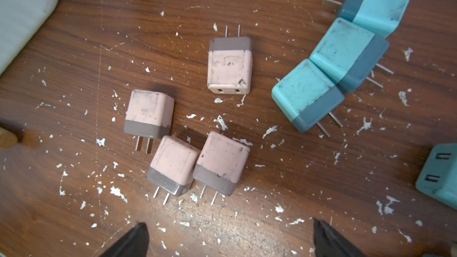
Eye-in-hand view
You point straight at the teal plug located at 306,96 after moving 6.9cm right and 5.1cm up.
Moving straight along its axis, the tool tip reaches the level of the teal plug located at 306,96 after 8.0cm.
